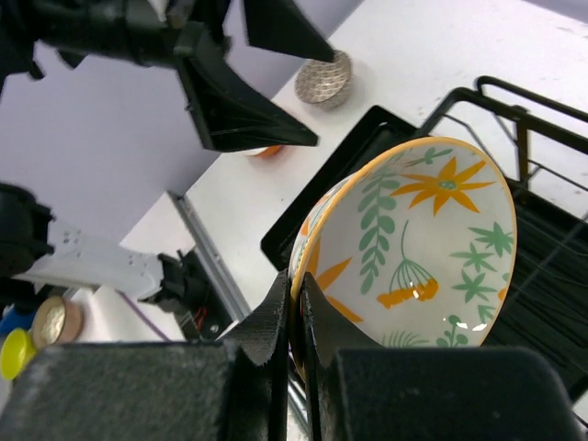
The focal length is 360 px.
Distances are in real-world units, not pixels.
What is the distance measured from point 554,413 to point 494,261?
0.545 ft

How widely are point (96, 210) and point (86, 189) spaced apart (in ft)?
0.204

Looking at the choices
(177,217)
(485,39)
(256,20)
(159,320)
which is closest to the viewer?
(256,20)

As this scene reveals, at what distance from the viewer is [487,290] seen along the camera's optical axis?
0.180 meters

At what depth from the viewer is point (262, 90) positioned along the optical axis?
0.827m

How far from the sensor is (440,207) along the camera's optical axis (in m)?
0.180

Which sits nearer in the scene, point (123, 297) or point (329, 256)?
point (329, 256)

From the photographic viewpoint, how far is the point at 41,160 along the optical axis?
677mm

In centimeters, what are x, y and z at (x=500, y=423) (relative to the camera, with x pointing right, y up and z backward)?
(1.7, -1.6, -3.0)

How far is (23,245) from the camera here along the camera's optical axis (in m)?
0.397

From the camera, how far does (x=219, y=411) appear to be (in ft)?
0.099

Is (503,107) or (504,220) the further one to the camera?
(503,107)

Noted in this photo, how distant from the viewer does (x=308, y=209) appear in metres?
0.596

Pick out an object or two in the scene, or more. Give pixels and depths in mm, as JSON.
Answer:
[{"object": "flowered bowl", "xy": [413, 248], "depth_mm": 189}]

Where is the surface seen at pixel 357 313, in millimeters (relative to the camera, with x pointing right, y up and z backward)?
(28, -44, -182)

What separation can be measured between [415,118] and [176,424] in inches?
25.76

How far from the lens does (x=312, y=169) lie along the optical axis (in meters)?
0.693

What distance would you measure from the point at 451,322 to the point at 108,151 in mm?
753
